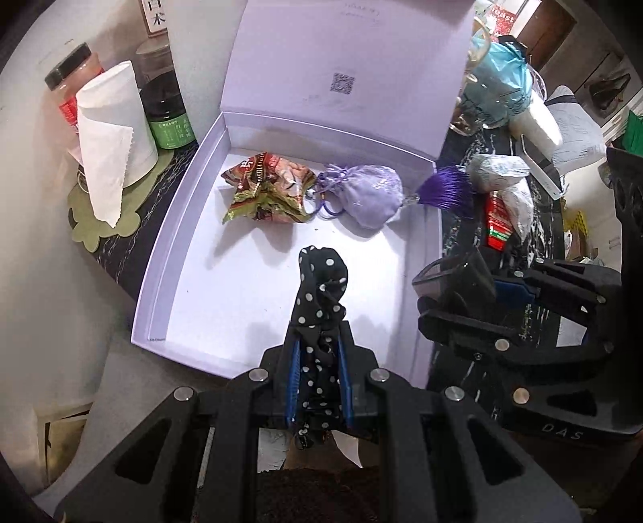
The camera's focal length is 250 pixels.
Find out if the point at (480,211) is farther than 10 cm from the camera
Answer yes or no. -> Yes
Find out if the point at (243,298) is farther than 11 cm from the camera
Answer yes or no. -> Yes
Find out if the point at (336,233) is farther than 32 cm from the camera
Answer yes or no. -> No
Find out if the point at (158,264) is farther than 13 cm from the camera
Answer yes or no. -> Yes
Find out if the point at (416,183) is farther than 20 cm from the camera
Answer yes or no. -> Yes
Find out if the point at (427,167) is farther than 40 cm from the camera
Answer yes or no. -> No
